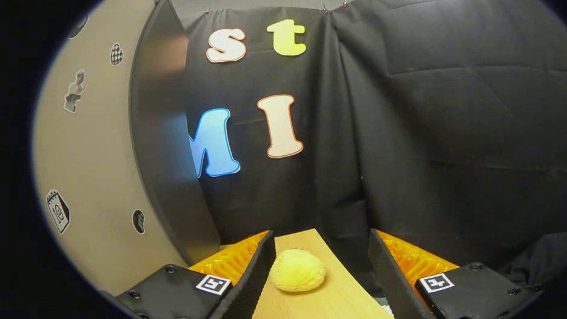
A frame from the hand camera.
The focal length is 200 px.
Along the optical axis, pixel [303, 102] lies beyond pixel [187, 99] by 13.9 cm.
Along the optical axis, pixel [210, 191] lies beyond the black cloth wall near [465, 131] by 36.4 cm.
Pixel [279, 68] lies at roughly 79.9 cm from the camera.
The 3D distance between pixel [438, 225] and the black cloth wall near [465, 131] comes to 38.5 cm.
